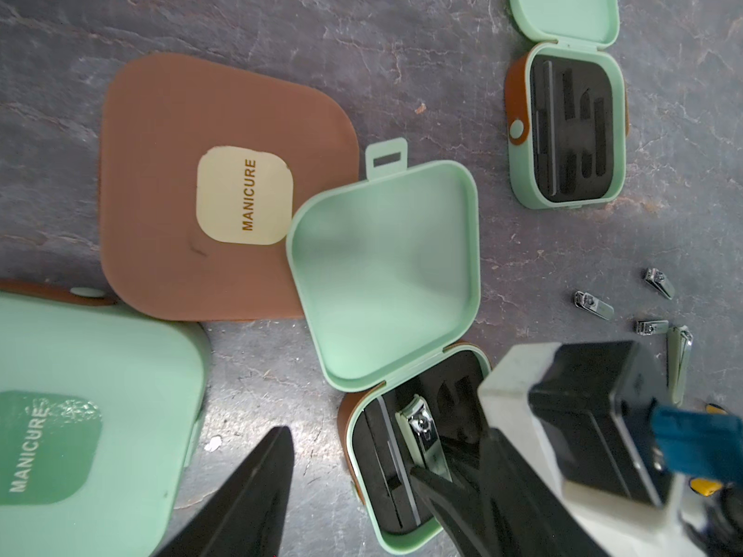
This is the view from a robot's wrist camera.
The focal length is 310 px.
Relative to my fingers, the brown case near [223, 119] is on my left.
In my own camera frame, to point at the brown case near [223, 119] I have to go up.
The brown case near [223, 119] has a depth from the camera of 0.136 meters.
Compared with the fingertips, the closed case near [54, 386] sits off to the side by 0.126 meters to the left.
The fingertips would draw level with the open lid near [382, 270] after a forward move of 0.103 meters.
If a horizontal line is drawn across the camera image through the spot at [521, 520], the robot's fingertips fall above it.
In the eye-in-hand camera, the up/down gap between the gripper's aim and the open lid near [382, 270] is 0.005 meters up.
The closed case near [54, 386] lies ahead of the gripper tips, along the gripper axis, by 0.025 meters.
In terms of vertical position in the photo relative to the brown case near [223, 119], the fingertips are further down.
